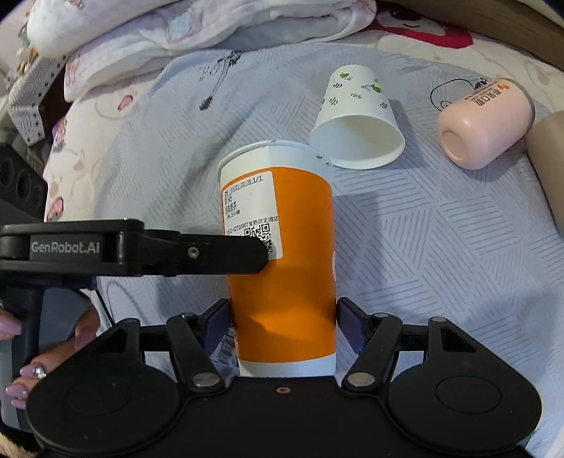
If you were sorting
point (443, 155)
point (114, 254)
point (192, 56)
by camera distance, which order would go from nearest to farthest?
point (114, 254) < point (443, 155) < point (192, 56)

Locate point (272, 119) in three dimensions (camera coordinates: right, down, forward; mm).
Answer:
(-9, -131, 252)

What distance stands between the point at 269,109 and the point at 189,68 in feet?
0.619

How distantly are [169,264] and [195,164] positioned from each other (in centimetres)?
19.2

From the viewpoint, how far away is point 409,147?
0.206 m

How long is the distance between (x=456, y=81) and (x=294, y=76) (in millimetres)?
192

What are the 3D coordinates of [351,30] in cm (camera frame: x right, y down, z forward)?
(9.1, -27.9, 24.5)

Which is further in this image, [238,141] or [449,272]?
[238,141]

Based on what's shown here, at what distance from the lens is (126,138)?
31.7 cm

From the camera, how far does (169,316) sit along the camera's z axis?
23.3 centimetres

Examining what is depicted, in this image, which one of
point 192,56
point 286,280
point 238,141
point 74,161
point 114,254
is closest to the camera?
point 114,254

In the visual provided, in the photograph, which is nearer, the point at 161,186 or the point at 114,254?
the point at 114,254

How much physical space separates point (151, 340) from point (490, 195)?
0.871 feet

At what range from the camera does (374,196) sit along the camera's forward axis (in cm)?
20.7

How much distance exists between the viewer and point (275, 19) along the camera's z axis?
25.4 cm

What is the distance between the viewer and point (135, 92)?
371mm

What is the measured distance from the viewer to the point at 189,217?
24.9 centimetres

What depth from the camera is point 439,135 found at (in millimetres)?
182

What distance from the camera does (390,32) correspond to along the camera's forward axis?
25.8cm

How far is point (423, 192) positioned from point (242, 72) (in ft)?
0.857

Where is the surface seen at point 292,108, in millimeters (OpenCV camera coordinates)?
(12, -145, 250)

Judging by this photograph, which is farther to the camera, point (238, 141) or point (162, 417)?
point (238, 141)

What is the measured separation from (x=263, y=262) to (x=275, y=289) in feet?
0.045
